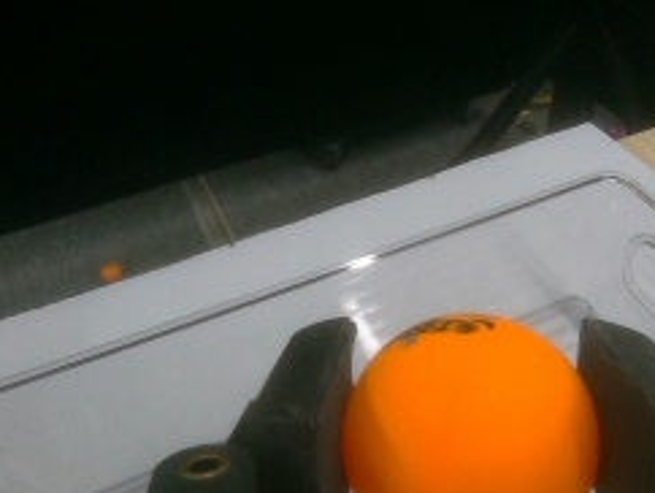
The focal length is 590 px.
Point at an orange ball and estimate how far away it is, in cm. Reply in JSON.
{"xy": [472, 421], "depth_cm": 7.4}
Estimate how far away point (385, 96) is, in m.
1.25
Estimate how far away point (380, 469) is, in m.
0.08
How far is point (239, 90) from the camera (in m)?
1.07
